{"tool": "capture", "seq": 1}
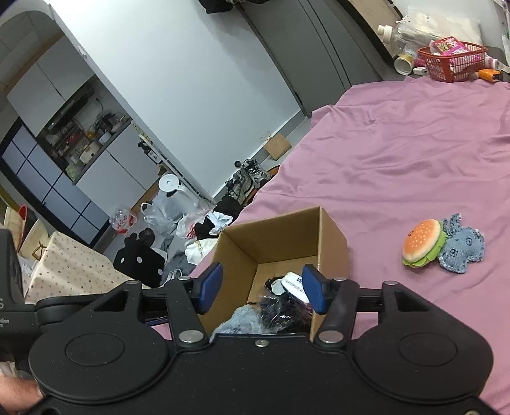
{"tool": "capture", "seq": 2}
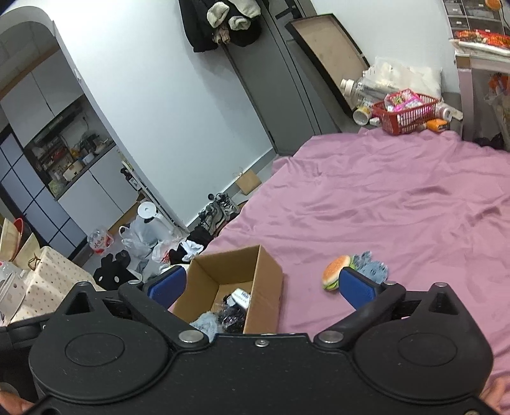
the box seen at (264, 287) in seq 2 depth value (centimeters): 31.6
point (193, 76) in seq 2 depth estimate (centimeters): 122.9
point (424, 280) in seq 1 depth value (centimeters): 20.2
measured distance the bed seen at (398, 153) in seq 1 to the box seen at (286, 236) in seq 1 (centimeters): 22.8
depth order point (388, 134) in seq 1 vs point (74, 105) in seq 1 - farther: point (74, 105) in seq 1
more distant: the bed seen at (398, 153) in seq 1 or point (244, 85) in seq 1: point (244, 85) in seq 1
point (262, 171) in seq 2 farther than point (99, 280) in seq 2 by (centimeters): 55.7
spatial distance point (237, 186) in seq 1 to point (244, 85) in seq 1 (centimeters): 60.7
